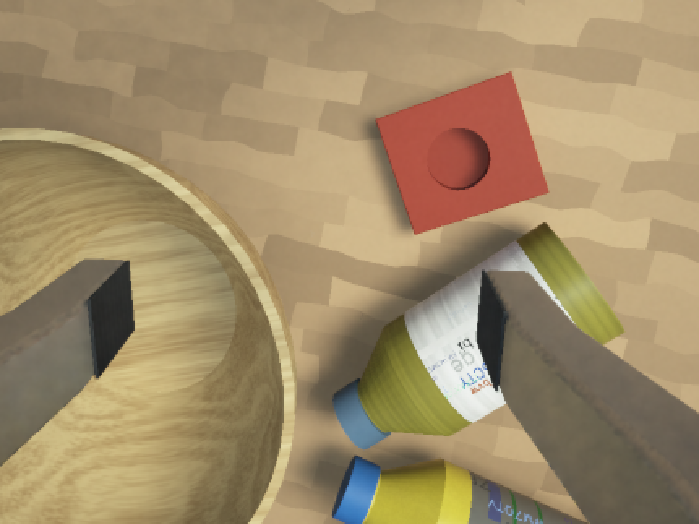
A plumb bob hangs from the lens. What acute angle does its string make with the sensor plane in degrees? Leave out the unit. 74
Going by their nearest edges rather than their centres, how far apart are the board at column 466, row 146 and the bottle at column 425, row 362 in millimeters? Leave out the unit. 13
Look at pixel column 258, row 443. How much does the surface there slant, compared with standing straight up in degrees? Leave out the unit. 24
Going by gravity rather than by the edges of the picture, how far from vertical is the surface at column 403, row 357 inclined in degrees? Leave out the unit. 47
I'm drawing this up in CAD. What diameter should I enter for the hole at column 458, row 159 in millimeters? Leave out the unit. 29
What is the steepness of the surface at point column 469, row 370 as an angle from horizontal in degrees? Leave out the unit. 4
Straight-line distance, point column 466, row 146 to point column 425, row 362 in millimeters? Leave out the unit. 104
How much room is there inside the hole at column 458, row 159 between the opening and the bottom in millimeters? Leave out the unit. 9
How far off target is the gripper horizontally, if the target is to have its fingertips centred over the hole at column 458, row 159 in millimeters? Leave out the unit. 45
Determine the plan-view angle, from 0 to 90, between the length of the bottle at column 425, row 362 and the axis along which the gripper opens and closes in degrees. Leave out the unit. 38
